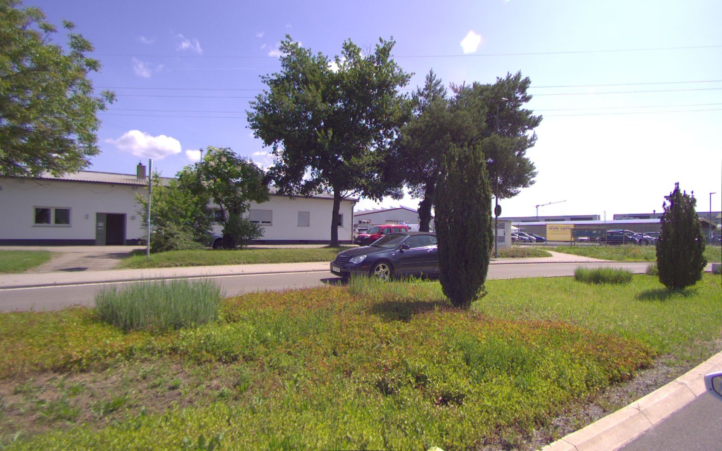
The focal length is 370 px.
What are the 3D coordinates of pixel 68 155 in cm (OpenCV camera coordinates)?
(-1357, -323, 1699)

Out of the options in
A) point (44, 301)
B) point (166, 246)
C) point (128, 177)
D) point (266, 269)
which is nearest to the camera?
point (44, 301)

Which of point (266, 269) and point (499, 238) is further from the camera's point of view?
point (499, 238)

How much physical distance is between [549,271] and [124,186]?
27019mm

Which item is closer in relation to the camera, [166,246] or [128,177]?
[166,246]

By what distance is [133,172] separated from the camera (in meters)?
34.8

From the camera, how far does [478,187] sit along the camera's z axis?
6.30 meters

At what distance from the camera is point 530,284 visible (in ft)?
32.9

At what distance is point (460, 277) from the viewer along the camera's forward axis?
6.24 meters

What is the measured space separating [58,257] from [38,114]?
7.32 m

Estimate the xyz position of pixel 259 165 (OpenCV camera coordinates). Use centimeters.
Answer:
(-572, -330, 2028)

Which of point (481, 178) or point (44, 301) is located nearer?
point (481, 178)

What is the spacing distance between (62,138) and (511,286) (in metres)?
22.0

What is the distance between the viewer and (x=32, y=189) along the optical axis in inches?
920

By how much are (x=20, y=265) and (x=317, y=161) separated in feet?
42.4

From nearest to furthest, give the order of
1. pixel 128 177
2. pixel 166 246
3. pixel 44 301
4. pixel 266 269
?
pixel 44 301, pixel 266 269, pixel 166 246, pixel 128 177

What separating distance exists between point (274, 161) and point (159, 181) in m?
6.30

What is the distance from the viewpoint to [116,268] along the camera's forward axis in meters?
11.6

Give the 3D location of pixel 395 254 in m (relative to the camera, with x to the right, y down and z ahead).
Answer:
(0.91, 0.72, 10.64)

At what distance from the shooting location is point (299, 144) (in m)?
21.5

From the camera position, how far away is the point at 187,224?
17272mm

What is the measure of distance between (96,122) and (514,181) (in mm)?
23028

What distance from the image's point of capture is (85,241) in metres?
24.8
